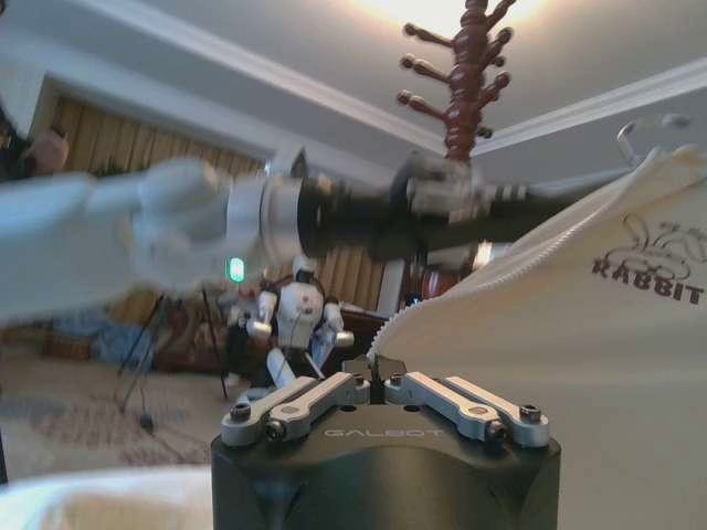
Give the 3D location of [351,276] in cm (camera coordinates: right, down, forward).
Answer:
(4.5, 9.8, 543.7)

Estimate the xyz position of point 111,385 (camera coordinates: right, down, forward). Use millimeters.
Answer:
(-1559, 770, 2824)

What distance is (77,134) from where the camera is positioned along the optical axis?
4.148 m

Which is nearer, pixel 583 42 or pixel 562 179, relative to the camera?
pixel 583 42

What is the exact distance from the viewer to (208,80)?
356.6 centimetres

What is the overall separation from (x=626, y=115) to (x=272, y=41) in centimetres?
243.9

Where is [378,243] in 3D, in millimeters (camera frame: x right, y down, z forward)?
(23, -19, 334)

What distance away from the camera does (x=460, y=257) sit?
0.334 meters

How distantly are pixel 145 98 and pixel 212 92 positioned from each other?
62.1cm

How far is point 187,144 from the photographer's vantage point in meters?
4.647

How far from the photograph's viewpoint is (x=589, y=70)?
263.2 cm

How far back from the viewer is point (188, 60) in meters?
3.317

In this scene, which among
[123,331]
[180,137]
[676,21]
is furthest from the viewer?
[180,137]

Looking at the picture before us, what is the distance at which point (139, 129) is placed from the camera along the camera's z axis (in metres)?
4.420

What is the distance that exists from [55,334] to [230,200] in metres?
3.623

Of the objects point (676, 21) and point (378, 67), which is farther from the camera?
point (378, 67)

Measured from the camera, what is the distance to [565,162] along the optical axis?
3684 millimetres

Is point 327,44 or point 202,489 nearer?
point 202,489

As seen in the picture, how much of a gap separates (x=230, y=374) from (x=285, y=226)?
348.9 cm

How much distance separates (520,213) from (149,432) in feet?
7.884

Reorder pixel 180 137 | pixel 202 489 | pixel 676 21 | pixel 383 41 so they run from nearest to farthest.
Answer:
pixel 202 489 < pixel 676 21 < pixel 383 41 < pixel 180 137

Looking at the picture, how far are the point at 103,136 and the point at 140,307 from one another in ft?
5.729

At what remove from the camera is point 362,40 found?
281.4 centimetres
